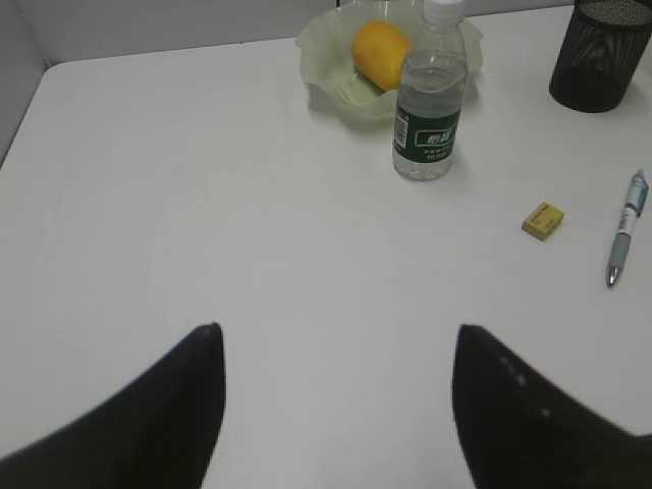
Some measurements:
<question>To tow the bottle at x=433, y=75 closer to the centre of the photo, which side of it should the rope be tied to, right or left?</question>
<answer>Left</answer>
<question>Were this image turned on its side counterclockwise, would the yellow eraser be shown above or below the bottle at x=433, y=75?</question>
<answer>Above</answer>
<question>If the picture loses rows of pixels from its top, does the bottle at x=433, y=75 outlast the yellow eraser?</question>
<answer>No</answer>
<question>Which side of the yellow eraser do I put my fingers on to slide it closer to the gripper, right or left, in the camera view?</question>
<answer>Right</answer>
